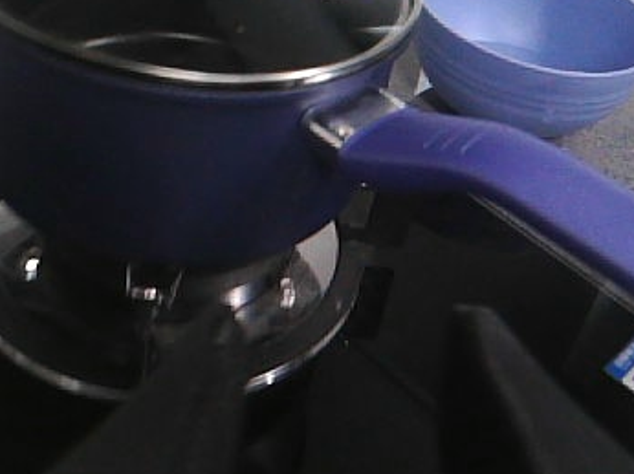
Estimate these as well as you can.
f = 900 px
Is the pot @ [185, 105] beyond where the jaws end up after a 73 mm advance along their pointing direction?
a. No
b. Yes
b
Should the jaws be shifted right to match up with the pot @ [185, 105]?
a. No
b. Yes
a
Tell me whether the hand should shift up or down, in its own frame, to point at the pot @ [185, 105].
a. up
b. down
b
